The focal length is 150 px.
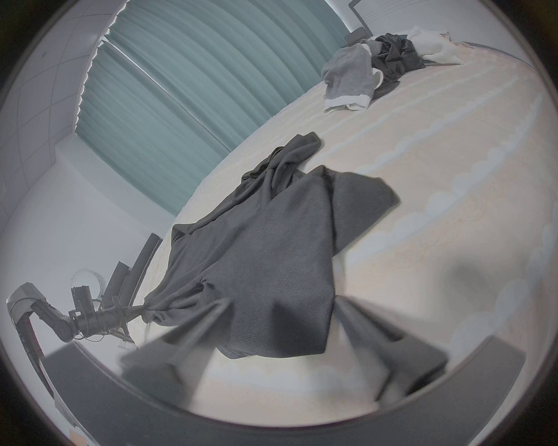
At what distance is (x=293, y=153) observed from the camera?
0.210 meters

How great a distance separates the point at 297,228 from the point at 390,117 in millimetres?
207

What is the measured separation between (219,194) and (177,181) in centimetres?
191.2

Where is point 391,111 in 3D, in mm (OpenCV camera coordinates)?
(170, -168, 158)

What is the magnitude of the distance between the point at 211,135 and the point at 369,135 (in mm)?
1747

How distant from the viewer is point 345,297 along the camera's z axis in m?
0.090

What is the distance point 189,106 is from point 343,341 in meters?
1.931

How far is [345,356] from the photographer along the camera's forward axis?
6.4cm

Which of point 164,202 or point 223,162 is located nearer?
point 223,162

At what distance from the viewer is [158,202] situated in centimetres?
211.3

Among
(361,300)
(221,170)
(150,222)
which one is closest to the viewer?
(361,300)

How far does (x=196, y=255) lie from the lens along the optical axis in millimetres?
281

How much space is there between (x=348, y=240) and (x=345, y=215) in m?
0.019

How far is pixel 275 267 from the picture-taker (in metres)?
0.133

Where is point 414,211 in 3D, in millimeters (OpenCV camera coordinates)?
(96, -8, 83)

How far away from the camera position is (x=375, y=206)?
0.331 feet

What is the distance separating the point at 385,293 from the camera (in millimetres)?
71

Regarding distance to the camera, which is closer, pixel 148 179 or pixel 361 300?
pixel 361 300

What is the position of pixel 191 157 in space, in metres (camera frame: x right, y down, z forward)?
(-1.073, -0.812, 1.606)

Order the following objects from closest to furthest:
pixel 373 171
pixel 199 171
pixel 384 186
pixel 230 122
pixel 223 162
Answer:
pixel 384 186, pixel 373 171, pixel 223 162, pixel 230 122, pixel 199 171

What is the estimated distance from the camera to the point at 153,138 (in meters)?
1.357

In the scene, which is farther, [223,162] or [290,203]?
[223,162]

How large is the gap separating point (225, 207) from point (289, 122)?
394mm
